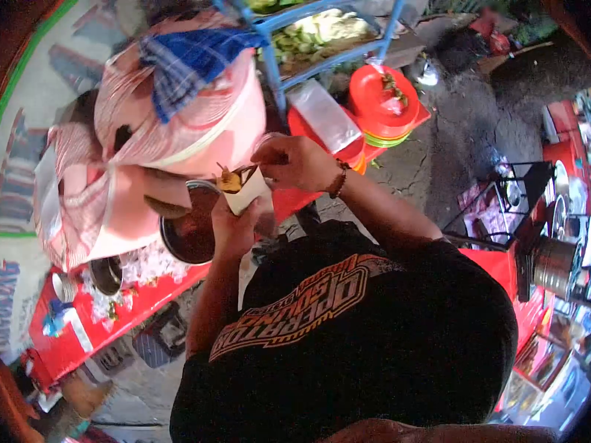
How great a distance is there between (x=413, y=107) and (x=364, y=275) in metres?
0.668

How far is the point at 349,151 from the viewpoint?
1.824 feet

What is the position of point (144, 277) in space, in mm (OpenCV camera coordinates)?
(-530, 199, 650)

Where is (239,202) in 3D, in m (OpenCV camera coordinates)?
(-0.087, -0.030, 0.346)

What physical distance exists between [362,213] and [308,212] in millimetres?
1069

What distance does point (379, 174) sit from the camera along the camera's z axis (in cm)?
137.1

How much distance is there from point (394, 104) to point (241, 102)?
1.391 ft

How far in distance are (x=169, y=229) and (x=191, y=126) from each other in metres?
0.432

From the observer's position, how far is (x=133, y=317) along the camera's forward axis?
0.740 m

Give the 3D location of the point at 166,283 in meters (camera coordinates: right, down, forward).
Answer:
(-0.529, 0.258, 0.800)

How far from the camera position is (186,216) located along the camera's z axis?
0.627 meters

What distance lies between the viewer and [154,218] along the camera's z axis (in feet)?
1.795

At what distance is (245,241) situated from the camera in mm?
365

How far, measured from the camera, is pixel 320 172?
0.332 metres

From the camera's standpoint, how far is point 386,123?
617 millimetres

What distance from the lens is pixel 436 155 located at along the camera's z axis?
1.403m
